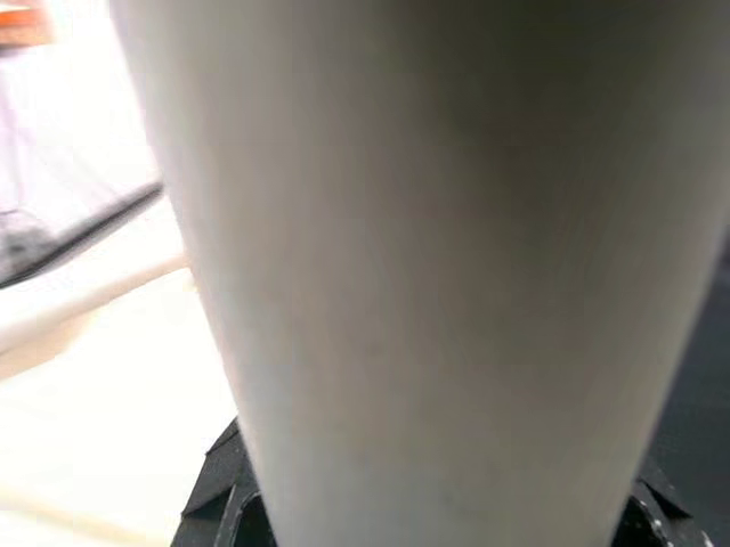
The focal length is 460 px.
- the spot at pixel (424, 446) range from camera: 5.5 centimetres
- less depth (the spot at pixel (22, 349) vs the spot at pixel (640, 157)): the spot at pixel (640, 157)
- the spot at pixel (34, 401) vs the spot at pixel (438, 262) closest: the spot at pixel (438, 262)
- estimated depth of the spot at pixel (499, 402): 5.0 centimetres
